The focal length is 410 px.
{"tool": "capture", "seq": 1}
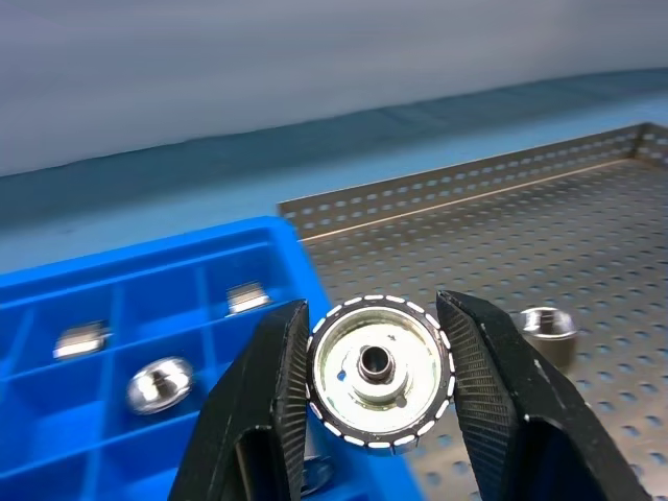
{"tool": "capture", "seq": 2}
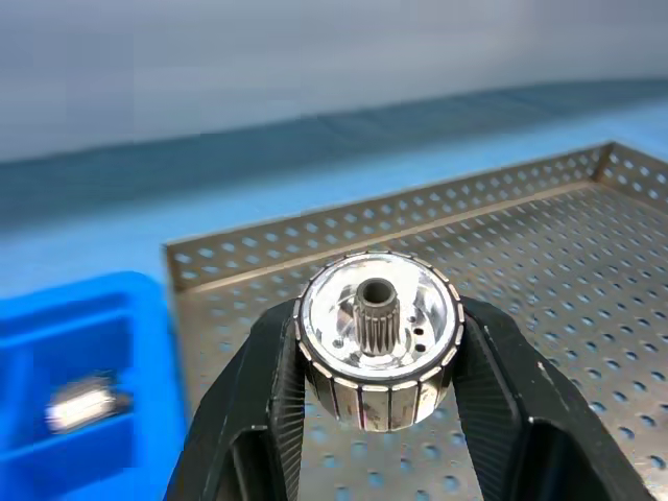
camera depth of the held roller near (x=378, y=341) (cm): 8.0
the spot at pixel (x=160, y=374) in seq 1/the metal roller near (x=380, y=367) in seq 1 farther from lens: spot at pixel (x=160, y=374) in seq 1
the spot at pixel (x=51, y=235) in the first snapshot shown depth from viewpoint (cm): 41.2
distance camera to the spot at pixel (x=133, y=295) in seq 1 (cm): 27.8
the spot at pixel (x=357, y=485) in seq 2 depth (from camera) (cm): 19.6
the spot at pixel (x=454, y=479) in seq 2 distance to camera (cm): 19.8
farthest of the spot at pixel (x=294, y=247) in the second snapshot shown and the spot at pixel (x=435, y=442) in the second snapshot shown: spot at pixel (x=294, y=247) in the second snapshot shown
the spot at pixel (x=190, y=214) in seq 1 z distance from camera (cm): 42.4
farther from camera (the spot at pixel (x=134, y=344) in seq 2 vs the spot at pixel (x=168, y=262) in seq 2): spot at pixel (x=168, y=262) in seq 2
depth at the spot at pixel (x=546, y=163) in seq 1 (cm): 43.8
